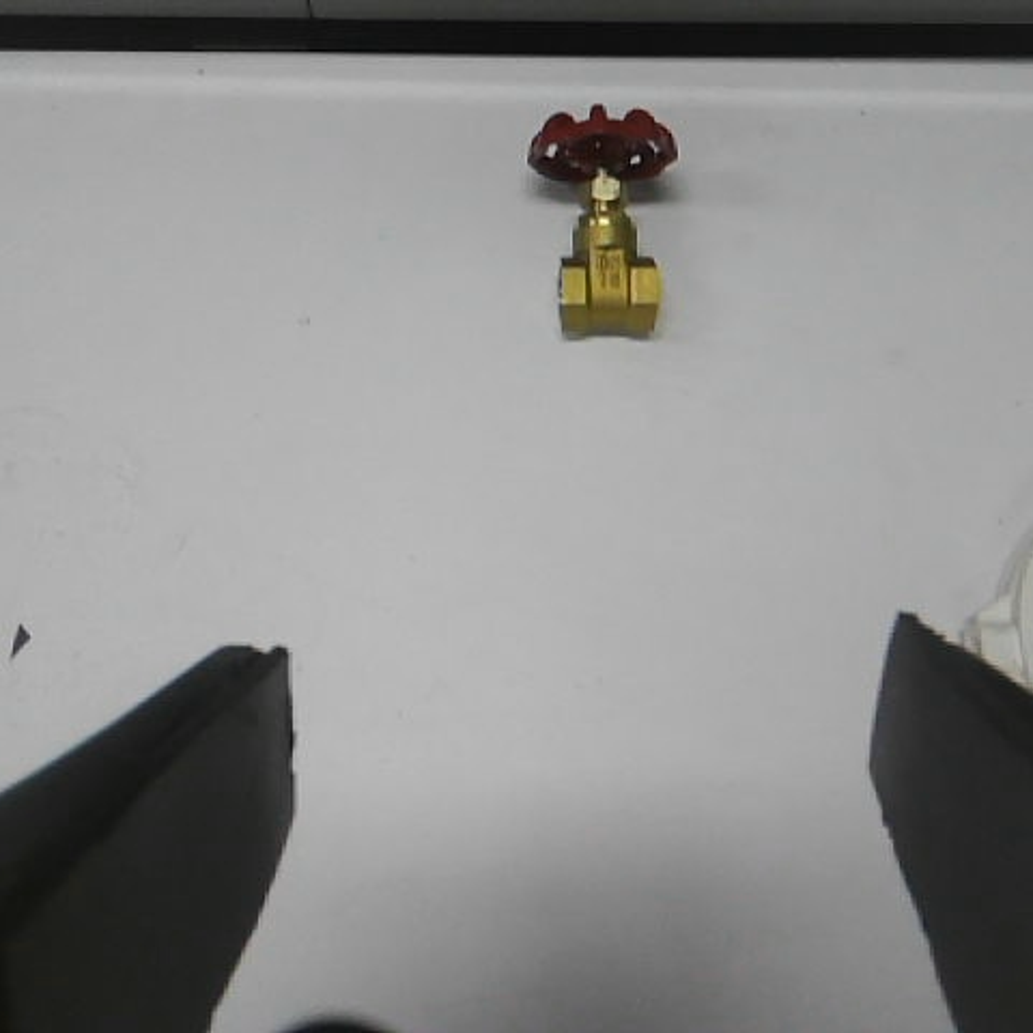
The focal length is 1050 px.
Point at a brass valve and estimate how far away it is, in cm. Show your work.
Location: (612, 285)
Endpoints: (610, 175), (610, 332)
Size in the image = 332 - 175 = 157 px
True size: about 5.4 cm
Depth = focal length * true size / size in the image = 1050 * 5.4 / 157 = 36.1 cm
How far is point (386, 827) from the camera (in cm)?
32.0
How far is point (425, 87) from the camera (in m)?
0.41
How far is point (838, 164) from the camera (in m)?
0.41
